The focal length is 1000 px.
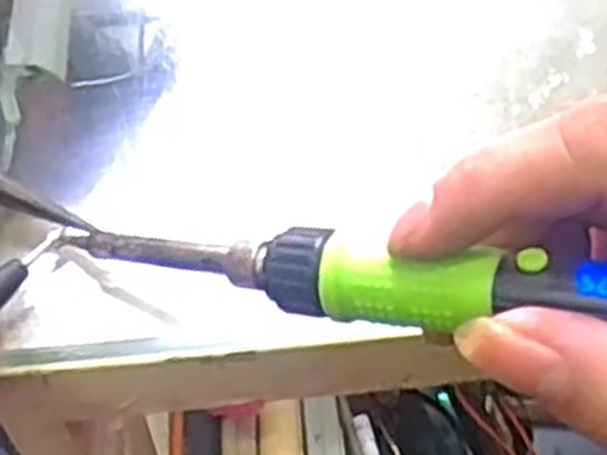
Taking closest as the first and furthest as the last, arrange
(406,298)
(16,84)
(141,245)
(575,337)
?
1. (575,337)
2. (406,298)
3. (141,245)
4. (16,84)

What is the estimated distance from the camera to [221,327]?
0.954ft

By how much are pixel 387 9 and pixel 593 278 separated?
35.6 cm

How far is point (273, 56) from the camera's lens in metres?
0.542

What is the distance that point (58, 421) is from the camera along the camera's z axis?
0.297 metres

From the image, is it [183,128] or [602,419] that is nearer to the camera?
[602,419]

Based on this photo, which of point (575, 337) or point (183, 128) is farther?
point (183, 128)

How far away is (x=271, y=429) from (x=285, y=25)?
9.03 inches

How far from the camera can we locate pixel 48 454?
31.4 centimetres

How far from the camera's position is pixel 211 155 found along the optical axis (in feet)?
1.724

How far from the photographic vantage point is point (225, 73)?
54.7cm

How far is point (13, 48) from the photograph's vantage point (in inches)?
13.83

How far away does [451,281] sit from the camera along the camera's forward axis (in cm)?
21.6

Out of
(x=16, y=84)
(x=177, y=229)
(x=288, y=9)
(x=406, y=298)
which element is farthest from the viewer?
(x=288, y=9)

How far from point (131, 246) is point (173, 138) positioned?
268mm

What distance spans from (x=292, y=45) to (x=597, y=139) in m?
0.366

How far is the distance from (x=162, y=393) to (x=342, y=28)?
0.991ft

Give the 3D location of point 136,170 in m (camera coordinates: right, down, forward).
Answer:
(-0.086, -0.030, 0.517)

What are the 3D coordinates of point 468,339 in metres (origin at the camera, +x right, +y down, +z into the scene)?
(0.032, 0.022, 0.197)

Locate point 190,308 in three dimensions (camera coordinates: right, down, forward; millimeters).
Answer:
(-34, 24, 296)

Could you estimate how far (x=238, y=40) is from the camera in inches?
21.70

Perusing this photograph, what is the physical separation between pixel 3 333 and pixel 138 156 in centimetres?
25.5
